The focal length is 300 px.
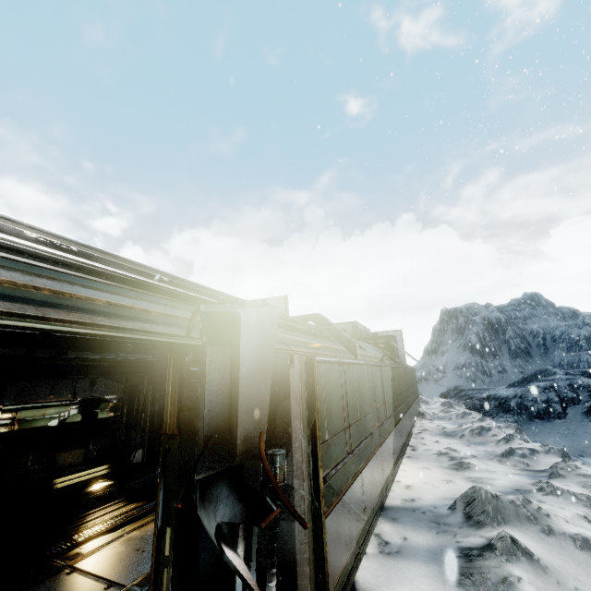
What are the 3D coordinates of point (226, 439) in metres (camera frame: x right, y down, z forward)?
(-0.44, 0.93, 1.91)

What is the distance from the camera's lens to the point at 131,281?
3.50 m

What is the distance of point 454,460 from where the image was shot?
873cm

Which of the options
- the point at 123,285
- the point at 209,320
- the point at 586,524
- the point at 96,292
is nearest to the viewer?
the point at 209,320

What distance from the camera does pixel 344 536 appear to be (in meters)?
3.85

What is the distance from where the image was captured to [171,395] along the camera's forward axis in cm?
220

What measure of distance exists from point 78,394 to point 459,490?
10.5 metres

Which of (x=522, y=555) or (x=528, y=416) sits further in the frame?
(x=528, y=416)

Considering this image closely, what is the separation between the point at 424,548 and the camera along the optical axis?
15.0 feet

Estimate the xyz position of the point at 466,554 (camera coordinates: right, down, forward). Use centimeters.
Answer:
(248, 375, 428)

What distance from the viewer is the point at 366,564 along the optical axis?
13.9ft

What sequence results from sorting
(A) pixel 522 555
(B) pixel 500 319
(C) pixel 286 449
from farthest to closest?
(B) pixel 500 319 → (A) pixel 522 555 → (C) pixel 286 449

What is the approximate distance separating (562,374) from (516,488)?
62.8ft

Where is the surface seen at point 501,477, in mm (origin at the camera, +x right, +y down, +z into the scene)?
(5186, 4583, 7426)

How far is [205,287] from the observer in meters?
3.84

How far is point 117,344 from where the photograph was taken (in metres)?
9.16

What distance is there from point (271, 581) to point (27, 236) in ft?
13.9

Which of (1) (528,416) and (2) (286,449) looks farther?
(1) (528,416)

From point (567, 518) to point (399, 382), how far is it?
6.19 metres

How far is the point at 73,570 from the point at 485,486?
8.30 metres

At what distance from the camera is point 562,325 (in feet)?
101

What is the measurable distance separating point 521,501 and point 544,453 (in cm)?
633

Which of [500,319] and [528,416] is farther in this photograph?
[500,319]
